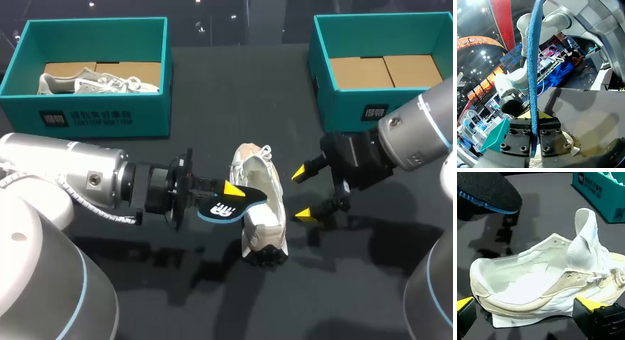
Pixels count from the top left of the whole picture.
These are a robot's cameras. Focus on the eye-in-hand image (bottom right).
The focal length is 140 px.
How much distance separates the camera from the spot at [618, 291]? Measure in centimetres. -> I'd say 20.4 centimetres.
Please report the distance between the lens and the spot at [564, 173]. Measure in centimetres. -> Roughly 81.5 centimetres from the viewpoint.
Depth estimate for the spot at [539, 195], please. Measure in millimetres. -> About 539 millimetres.
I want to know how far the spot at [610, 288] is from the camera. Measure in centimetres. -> Close to 19.8 centimetres.
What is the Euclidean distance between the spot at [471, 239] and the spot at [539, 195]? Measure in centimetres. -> 34.1 centimetres or so.
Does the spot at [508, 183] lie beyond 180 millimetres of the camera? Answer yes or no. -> no
